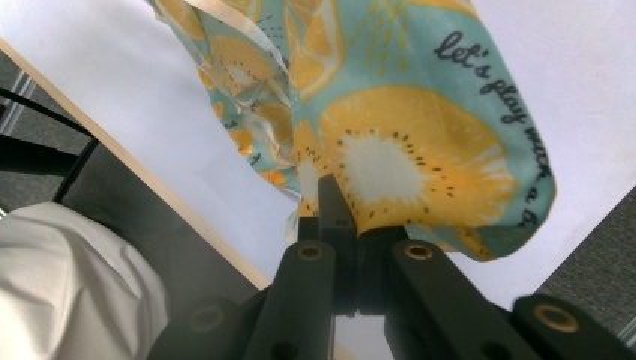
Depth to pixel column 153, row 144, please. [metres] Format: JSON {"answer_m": 0.370}
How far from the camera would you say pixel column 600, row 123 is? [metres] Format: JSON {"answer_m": 0.278}
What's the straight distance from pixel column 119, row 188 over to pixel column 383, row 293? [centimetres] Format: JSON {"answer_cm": 52.9}
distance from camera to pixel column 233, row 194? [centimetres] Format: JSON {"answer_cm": 35.0}
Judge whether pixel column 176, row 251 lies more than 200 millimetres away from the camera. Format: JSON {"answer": true}
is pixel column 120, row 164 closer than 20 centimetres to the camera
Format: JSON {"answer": false}
